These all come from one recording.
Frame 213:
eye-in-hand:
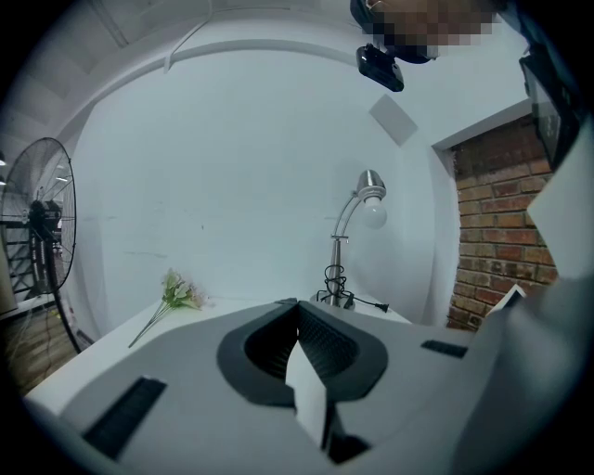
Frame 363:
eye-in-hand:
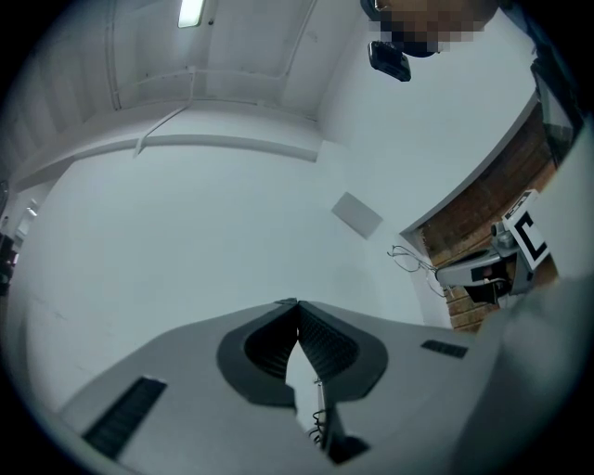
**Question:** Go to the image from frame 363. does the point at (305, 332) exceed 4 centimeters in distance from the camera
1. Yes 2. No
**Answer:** 1.

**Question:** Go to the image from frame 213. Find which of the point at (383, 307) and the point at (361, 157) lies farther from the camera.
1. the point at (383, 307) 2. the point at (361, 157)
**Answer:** 2.

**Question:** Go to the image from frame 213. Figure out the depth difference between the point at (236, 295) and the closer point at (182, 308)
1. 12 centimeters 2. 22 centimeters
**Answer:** 1.

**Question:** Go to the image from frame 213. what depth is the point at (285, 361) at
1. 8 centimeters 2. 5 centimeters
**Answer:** 1.

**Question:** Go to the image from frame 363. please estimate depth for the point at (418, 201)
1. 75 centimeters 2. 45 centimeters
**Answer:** 2.

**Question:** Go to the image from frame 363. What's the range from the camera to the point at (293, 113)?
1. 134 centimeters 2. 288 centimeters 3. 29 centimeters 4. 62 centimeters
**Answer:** 1.

